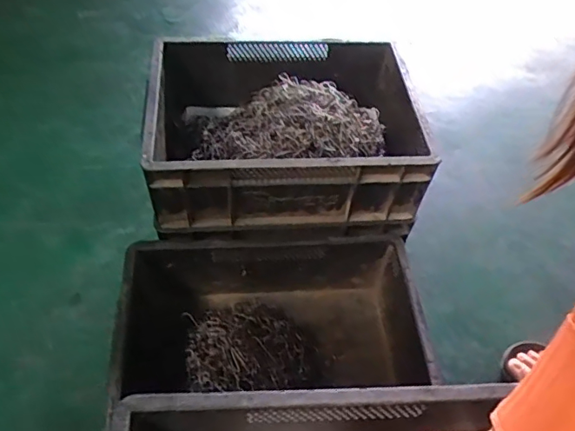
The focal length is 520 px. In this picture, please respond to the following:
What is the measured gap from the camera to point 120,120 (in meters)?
1.065

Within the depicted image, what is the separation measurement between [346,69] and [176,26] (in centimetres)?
75.9

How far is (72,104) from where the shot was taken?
3.477 feet

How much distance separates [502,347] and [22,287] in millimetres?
760

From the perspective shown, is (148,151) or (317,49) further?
(317,49)

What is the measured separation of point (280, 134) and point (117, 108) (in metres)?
0.548

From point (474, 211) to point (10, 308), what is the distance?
81.8 centimetres

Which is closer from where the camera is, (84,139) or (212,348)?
(212,348)

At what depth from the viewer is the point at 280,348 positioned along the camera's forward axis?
2.039 ft

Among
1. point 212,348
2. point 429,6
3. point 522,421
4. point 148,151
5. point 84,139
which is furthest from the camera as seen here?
point 429,6

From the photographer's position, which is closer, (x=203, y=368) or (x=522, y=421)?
(x=522, y=421)

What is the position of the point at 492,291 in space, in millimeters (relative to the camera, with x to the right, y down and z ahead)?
(349, 129, 887)

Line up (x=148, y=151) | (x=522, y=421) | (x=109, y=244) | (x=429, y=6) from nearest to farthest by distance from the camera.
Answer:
1. (x=522, y=421)
2. (x=148, y=151)
3. (x=109, y=244)
4. (x=429, y=6)

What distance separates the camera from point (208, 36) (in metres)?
1.401

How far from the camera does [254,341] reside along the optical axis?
0.616 m

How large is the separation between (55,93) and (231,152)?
1.950ft

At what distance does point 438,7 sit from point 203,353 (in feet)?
3.482

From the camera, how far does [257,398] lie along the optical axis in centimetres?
39.9

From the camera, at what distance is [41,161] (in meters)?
0.995

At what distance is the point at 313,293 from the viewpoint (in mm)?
734

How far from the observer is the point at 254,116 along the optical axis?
2.283 feet

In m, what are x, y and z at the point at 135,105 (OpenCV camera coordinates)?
(-0.322, -0.232, 1.101)

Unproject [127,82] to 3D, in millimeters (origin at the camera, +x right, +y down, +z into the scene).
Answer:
(-353, -292, 1149)
